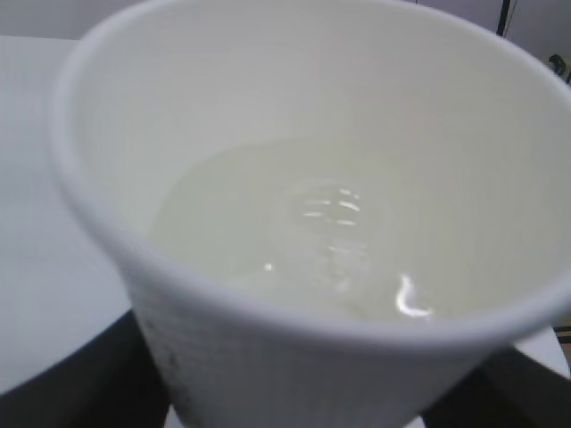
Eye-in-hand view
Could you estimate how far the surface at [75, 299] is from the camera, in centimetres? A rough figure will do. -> about 24 cm
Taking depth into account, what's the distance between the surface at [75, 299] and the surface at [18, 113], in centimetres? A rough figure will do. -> about 24 cm
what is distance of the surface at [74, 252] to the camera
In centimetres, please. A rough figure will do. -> about 27 cm
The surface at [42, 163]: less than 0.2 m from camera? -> no
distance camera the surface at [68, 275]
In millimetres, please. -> about 254 mm
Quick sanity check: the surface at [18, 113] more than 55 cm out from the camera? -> no
